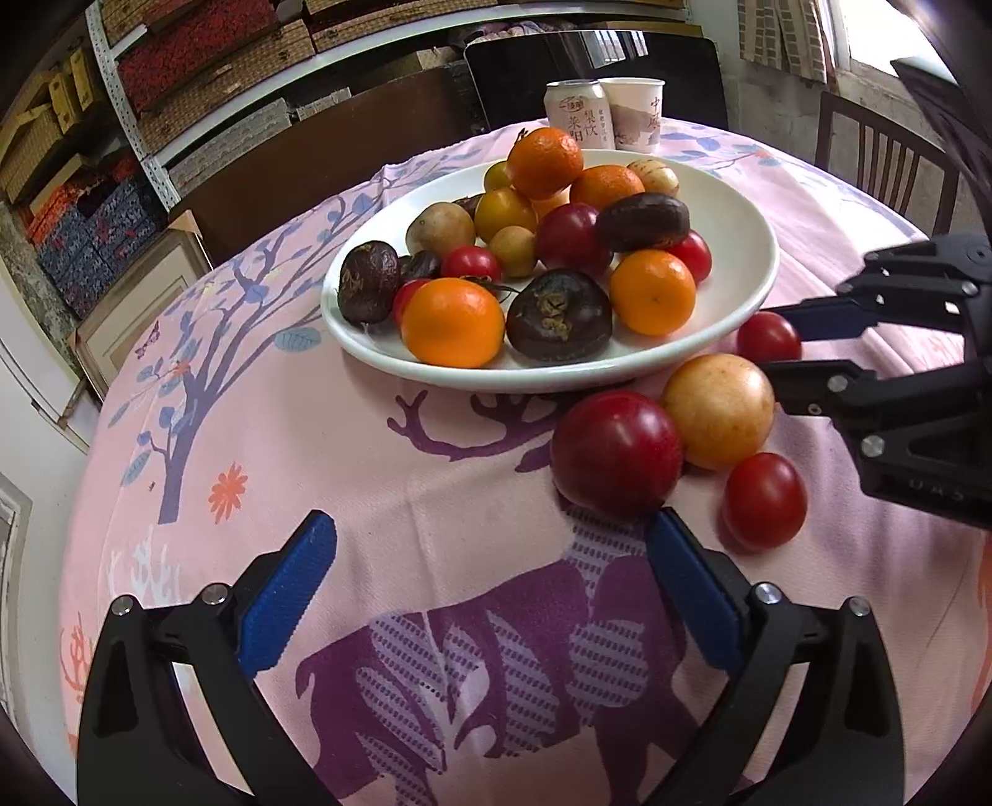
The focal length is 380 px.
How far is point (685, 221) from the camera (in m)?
0.13
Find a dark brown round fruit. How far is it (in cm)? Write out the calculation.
Pixel: (559, 317)
Edge pixels: (507, 315), (612, 315)
Size in the image = 612 − 507 = 105 px
True size ≈ 4.1 cm
Depth = focal length × true size ÷ size in the image = 380 × 4.1 ÷ 105 = 14.8 cm
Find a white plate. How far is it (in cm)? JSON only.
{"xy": [742, 242], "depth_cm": 15.8}
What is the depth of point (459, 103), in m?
0.82
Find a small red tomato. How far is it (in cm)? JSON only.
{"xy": [762, 510], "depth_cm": 8.7}
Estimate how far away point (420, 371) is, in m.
0.13
